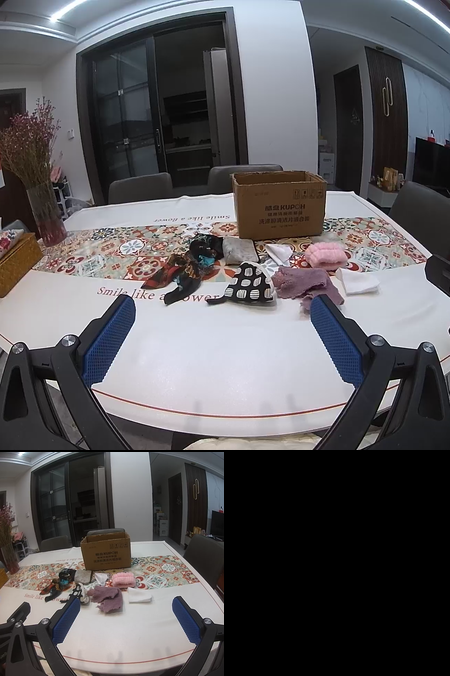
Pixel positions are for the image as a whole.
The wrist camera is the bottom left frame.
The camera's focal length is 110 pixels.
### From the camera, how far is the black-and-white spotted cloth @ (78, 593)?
36.1 cm

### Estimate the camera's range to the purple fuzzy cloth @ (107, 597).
36.4 cm

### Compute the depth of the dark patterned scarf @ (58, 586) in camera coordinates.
41.8 cm

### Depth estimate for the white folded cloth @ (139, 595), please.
37.5 cm

